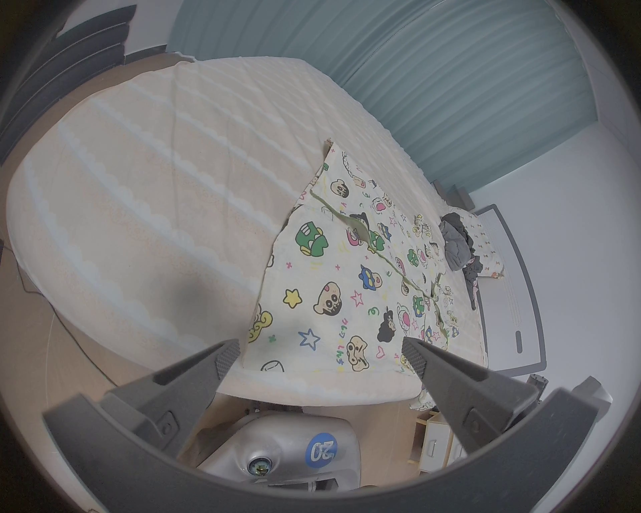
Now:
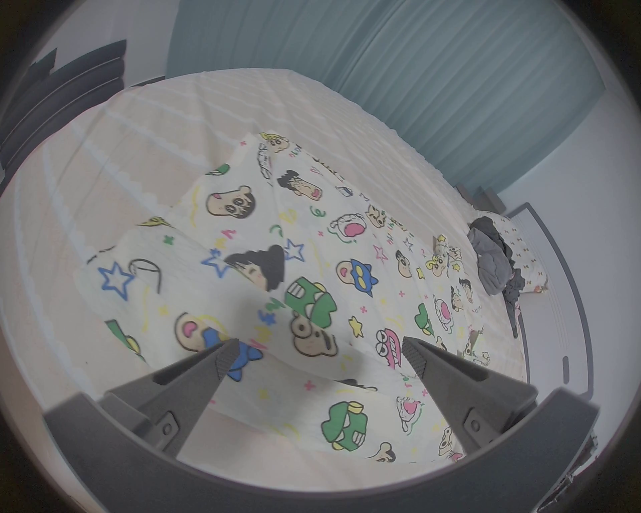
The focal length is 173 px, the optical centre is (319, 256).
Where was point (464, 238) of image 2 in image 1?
[436, 228]
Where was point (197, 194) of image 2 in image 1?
[318, 188]
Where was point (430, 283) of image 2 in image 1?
[415, 252]
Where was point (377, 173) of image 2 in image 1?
[384, 177]
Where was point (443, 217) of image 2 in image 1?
[422, 211]
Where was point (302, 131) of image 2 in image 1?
[340, 140]
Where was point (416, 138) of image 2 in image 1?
[405, 137]
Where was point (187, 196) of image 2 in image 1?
[313, 189]
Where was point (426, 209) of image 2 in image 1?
[412, 205]
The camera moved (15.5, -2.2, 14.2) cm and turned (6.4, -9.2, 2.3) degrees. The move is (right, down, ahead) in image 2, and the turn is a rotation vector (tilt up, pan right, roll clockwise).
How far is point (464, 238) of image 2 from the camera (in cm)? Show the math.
Same point in image 1: (436, 228)
Lens distortion: too large to triangulate
Depth ≈ 50.6 cm
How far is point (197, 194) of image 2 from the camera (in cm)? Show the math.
Same point in image 1: (318, 188)
Lens distortion: too large to triangulate
Depth ≈ 13.8 cm
